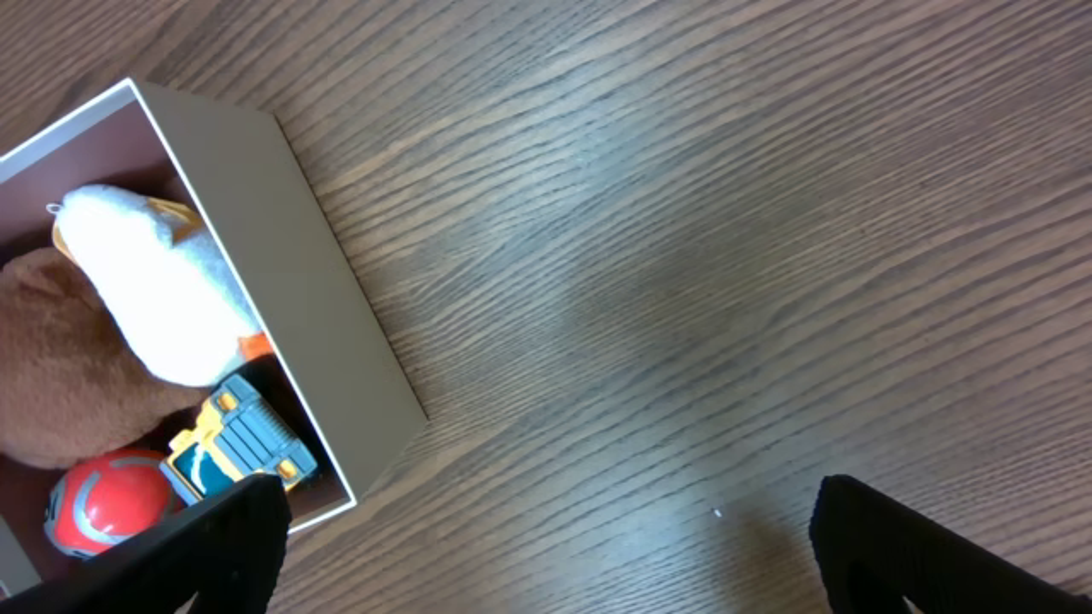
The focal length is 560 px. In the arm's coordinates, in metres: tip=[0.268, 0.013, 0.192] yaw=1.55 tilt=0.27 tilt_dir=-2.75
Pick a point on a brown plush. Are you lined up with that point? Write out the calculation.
Brown plush: pixel (86, 399)
Spot straight below the gripper: (585, 303)
Gap right in the picture ≈ -0.242 m
Gap up in the picture ≈ -0.044 m
Picture right, in the arm's axes = (cos(yaw), sin(yaw)) = (cos(1.55), sin(1.55)) = (0.021, 1.000)
Picture up, in the arm's axes = (-sin(yaw), cos(yaw)) = (-1.000, 0.021)
Move = gap right · picture right + gap up · picture up = -0.242 · (0.021, 1.000) + (-0.044) · (-1.000, 0.021) = (0.039, -0.243) m
Target = tip + move = (0.268, 0.013) + (0.039, -0.243) = (0.307, -0.230) m
Length of the move = √(0.039² + (-0.243)²) = 0.246 m
Lined up (within 0.02 m)? 0.246 ≥ 0.02, so no
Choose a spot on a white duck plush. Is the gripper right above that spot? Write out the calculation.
White duck plush: pixel (133, 237)
Spot straight below the gripper: (585, 303)
Gap right in the picture ≈ -0.201 m
Gap up in the picture ≈ 0.036 m
Picture right, in the arm's axes = (cos(yaw), sin(yaw)) = (cos(1.55), sin(1.55)) = (0.021, 1.000)
Picture up, in the arm's axes = (-sin(yaw), cos(yaw)) = (-1.000, 0.021)
Move = gap right · picture right + gap up · picture up = -0.201 · (0.021, 1.000) + 0.036 · (-1.000, 0.021) = (-0.040, -0.200) m
Target = tip + move = (0.268, 0.013) + (-0.040, -0.200) = (0.228, -0.187) m
Length of the move = √((-0.040)² + (-0.200)²) = 0.204 m
Lined up (within 0.02 m)? 0.204 ≥ 0.02, so no
